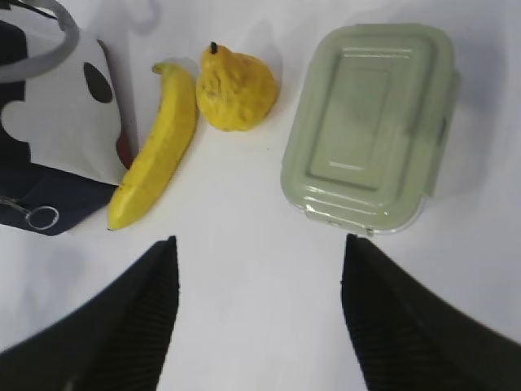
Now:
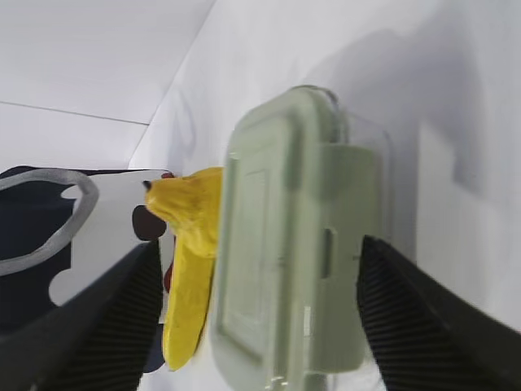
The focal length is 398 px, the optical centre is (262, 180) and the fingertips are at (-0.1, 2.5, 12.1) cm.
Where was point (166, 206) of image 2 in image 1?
[225, 73]
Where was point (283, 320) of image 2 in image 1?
[405, 166]
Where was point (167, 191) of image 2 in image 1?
[231, 60]
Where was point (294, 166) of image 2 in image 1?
[429, 75]
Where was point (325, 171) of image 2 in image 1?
[451, 84]
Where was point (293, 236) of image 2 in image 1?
[421, 119]
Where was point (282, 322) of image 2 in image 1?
[404, 167]
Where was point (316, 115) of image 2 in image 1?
[451, 48]
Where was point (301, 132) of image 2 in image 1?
[435, 55]
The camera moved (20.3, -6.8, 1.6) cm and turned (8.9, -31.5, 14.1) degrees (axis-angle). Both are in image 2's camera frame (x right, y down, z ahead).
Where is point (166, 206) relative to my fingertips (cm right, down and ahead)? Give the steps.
Same point in image 1: (225, 73)
Lens distortion: small
With the camera's turn undone = (225, 73) rotated by (-8.9, 31.5, -14.1) degrees = (433, 116)
Disparity in x = 433 - 166 = 267 px
Pixels from centre = 433 - 262 = 171 px
Depth = (focal length · move right - pixels from centre · move ahead) / disparity = (398 · 20.3 - 171 · 1.6) / 267 = (8079.4 - 273.6) / 267 = 7805.8 / 267 = 29.2 cm
Right of the camera = (x - centre x) · depth / focal length = (166 - 262) · 29.2 / 398 = -7.0 cm
Down from the camera = (y - centre y) · depth / focal length = (206 - 180) · 29.2 / 398 = 1.9 cm
From the fingertips = (right, down, depth) - fingertips = (-7.0, 1.9, 29.2) - (-0.1, 2.5, 12.1) = (-6.9, -0.6, 17.1) cm
Between the fingers? no
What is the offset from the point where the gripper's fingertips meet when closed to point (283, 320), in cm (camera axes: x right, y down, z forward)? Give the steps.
Same point in image 1: (405, 166)
Lens distortion: small
With the camera's turn undone = (405, 166) rotated by (-8.9, 31.5, -14.1) degrees = (750, 150)
Disparity in x = 750 - 283 = 467 px
Pixels from centre = 750 - 262 = 488 px
Depth = (focal length · move right - pixels from centre · move ahead) / disparity = (398 · 20.3 - 488 · 1.6) / 467 = (8079.4 - 780.8) / 467 = 7298.6 / 467 = 15.6 cm
Right of the camera = (x - centre x) · depth / focal length = (283 - 262) · 15.6 / 398 = 0.8 cm
Down from the camera = (y - centre y) · depth / focal length = (320 - 180) · 15.6 / 398 = 5.5 cm
From the fingertips = (right, down, depth) - fingertips = (0.8, 5.5, 15.6) - (-0.1, 2.5, 12.1) = (0.9, 3.0, 3.5) cm
Between the fingers? no
